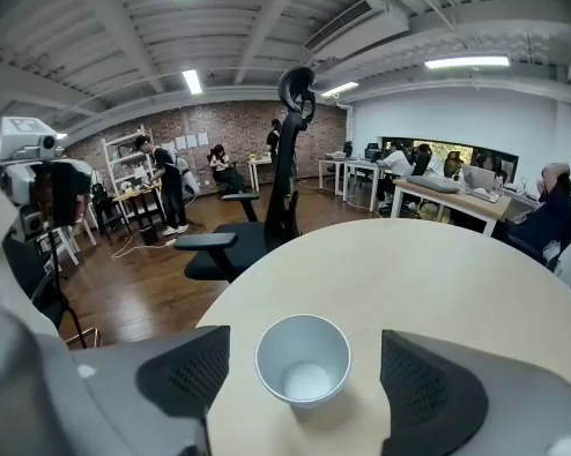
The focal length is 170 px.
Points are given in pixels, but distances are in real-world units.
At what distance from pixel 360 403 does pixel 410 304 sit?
7.34 inches

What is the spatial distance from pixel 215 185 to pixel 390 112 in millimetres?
4843

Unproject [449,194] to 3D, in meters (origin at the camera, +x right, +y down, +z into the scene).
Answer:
(1.016, -0.239, 0.830)

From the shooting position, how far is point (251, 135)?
4353 millimetres

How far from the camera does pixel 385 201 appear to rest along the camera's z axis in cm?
258.6

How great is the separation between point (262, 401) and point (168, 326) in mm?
1291

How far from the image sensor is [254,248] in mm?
831

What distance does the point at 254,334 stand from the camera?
0.742ft

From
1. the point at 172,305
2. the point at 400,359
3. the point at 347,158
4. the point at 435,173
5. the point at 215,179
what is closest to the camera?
the point at 400,359

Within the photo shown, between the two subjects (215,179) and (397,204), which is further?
(215,179)

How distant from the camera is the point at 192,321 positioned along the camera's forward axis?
3.447 feet

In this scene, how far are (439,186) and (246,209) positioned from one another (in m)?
1.262

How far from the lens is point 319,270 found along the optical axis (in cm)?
34.5

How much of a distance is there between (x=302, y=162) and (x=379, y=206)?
9.940ft

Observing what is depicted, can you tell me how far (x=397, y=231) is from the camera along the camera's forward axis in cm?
47.2

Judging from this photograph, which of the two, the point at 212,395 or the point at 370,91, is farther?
the point at 370,91

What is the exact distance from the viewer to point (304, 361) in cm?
15.8

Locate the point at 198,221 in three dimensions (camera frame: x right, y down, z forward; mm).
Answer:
(-1495, -136, 2865)

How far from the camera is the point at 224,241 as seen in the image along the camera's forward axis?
58.6 cm

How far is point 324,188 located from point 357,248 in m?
3.939

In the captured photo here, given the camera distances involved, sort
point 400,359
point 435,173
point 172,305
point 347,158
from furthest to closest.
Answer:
point 347,158, point 435,173, point 172,305, point 400,359

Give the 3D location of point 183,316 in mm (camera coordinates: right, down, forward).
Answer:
(-757, 626, 1085)
